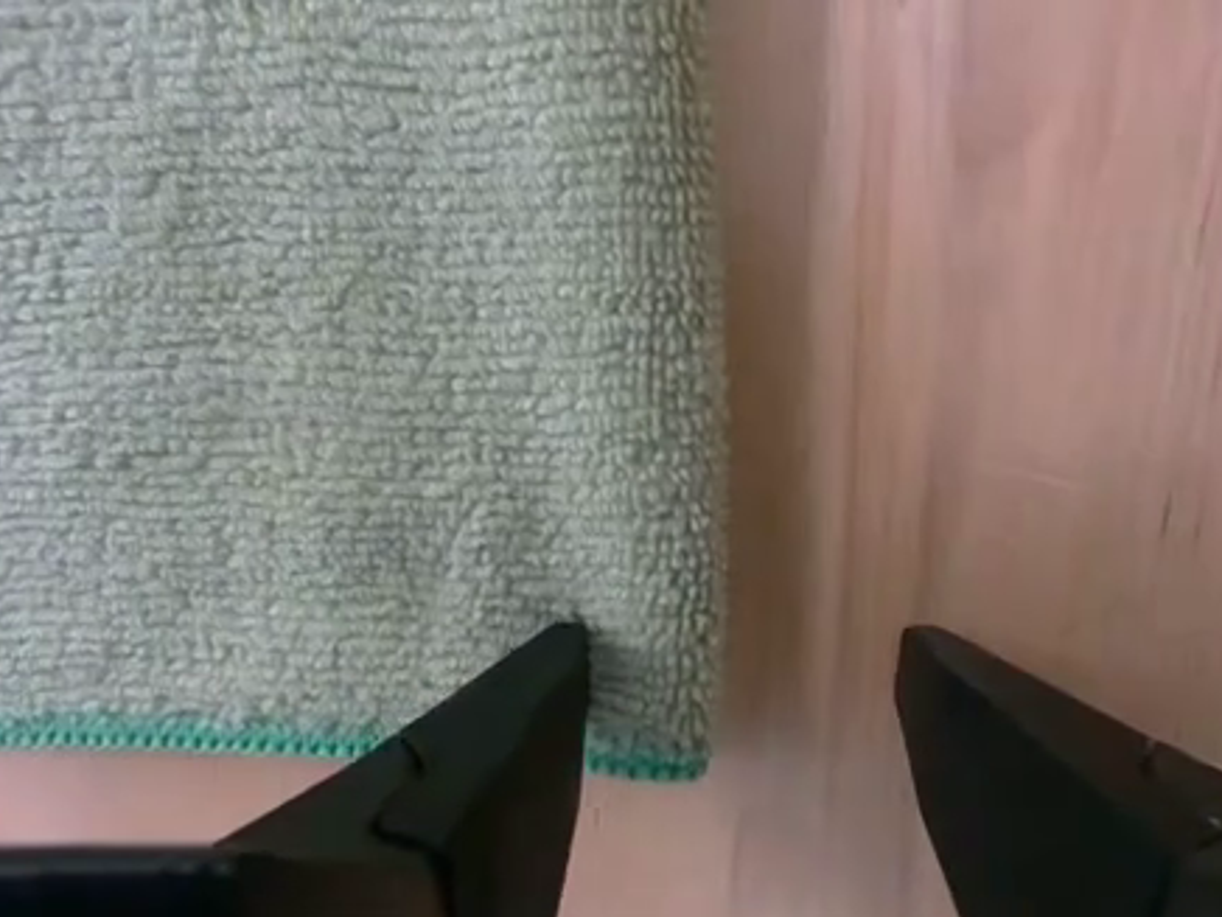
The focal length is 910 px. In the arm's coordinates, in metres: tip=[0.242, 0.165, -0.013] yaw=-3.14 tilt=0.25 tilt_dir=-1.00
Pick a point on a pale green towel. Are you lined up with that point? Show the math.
Pale green towel: at (234, 365)
Going straight down, the gripper lands at: (760, 671)
Offset right in the image ≈ -0.062 m
Offset up in the image ≈ 0.037 m
Image right, in the arm's axes = (cos(yaw), sin(yaw)) = (cos(-3.14), sin(-3.14)) = (-1.000, -0.002)
Image up, in the arm's axes = (-sin(yaw), cos(yaw)) = (0.002, -1.000)
Move = offset right × image right + offset up × image up = -0.062 × (-1.000, -0.002) + 0.037 × (0.002, -1.000) = (0.062, -0.037) m
New position = tip + move = (0.242, 0.165) + (0.062, -0.037) = (0.304, 0.128) m
Length of the move = √(0.062² + (-0.037)²) = 0.072 m
Lined up (within 0.02 m)? 0.072 ≥ 0.02, so no
